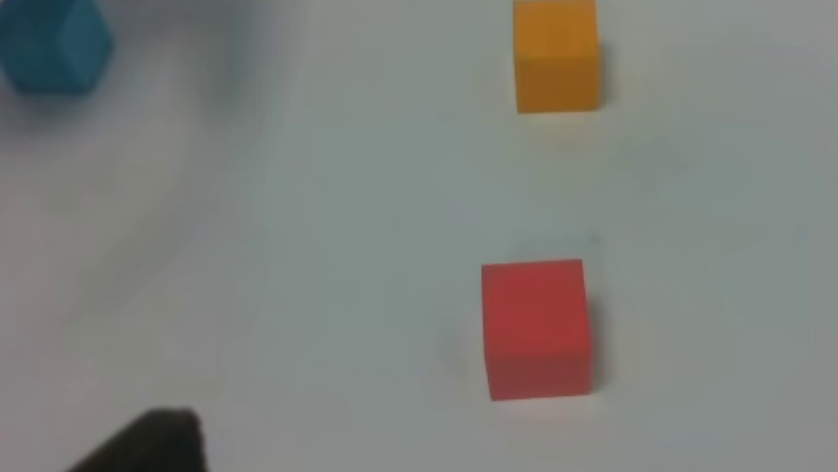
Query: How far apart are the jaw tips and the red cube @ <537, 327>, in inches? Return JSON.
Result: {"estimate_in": 8.9}
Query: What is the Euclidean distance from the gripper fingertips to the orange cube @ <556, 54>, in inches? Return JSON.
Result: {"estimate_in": 12.7}
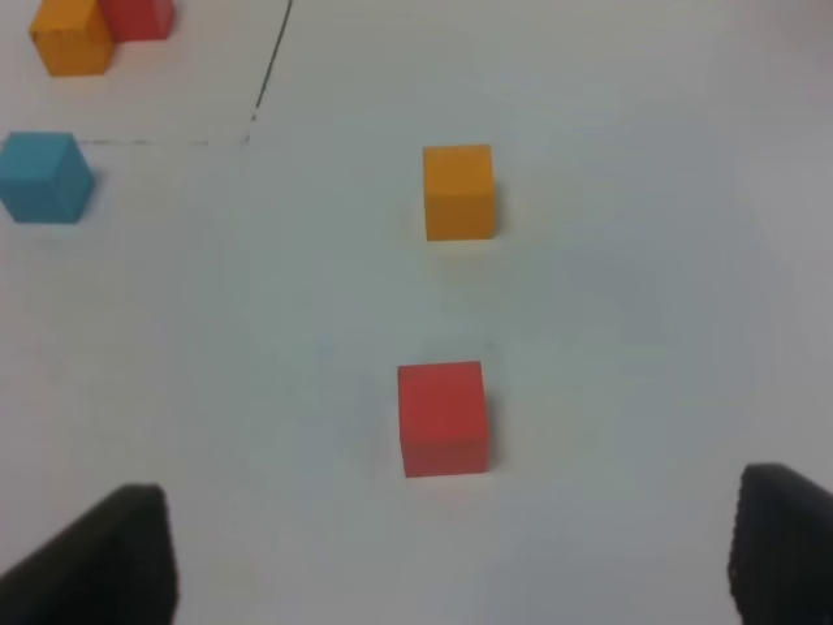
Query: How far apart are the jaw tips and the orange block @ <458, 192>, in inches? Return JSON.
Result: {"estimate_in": 12.7}
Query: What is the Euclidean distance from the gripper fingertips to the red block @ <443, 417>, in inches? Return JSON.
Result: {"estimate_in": 8.9}
